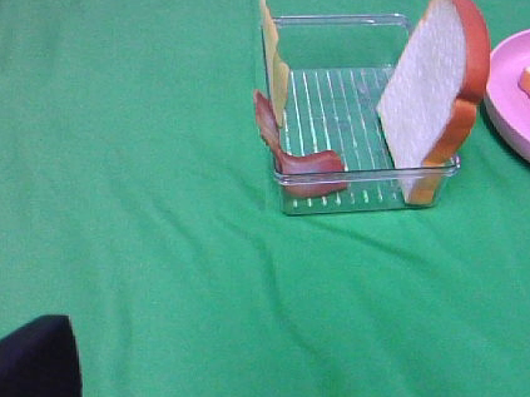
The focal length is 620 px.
**Question:** The green cloth at pixel 353,363 should sit in the middle of the final image. Adding canvas is not allowed, only trimming: which side, left or right?
**Answer:** left

**Question:** If this image were split down the middle into two tiles, which tile would lack the part of the green cloth at pixel 353,363, right or left?
**Answer:** left

**Question:** Which edge of the photo, right or left, is the slice at pixel 435,90 farther from?
**Answer:** left

